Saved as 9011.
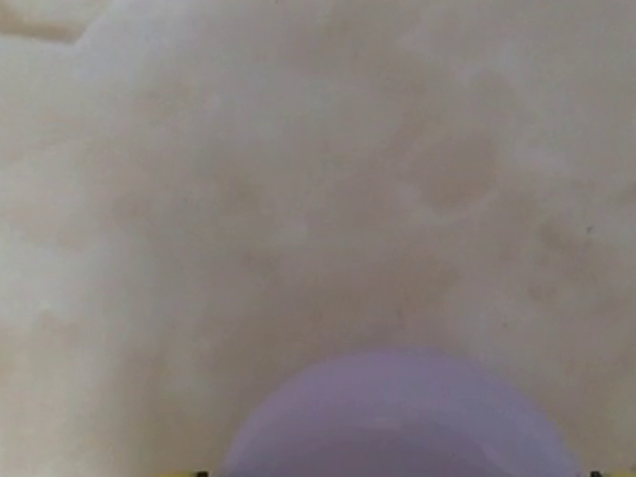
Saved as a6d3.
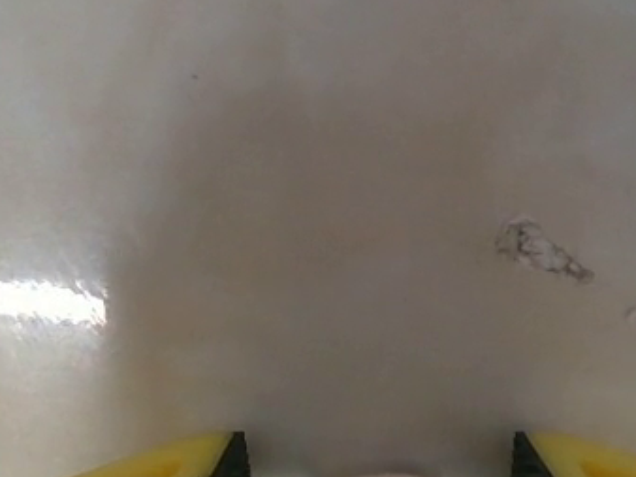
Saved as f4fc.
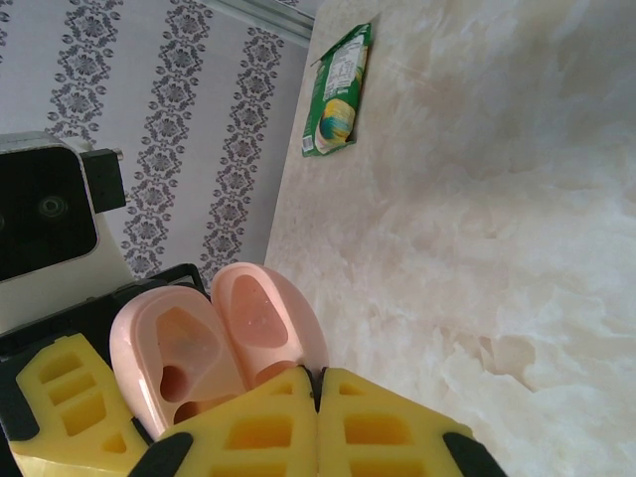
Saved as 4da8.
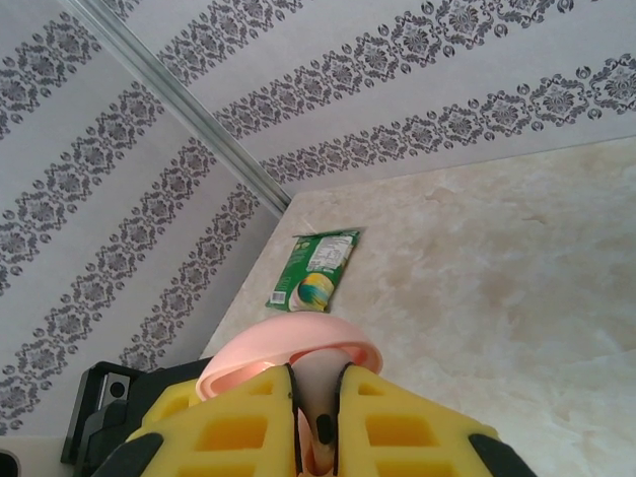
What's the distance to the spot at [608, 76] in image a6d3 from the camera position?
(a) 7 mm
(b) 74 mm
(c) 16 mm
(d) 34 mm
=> (b)
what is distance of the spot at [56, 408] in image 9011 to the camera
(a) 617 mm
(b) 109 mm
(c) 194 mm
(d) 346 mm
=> (b)
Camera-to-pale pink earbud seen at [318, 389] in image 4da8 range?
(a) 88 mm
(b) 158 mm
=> (a)
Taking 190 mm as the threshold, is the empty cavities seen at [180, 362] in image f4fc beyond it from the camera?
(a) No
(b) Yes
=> (a)
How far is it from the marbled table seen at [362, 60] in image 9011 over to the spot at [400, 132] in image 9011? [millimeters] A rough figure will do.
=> 11 mm.
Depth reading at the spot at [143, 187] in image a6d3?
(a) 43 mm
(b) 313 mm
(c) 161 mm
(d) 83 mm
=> (d)
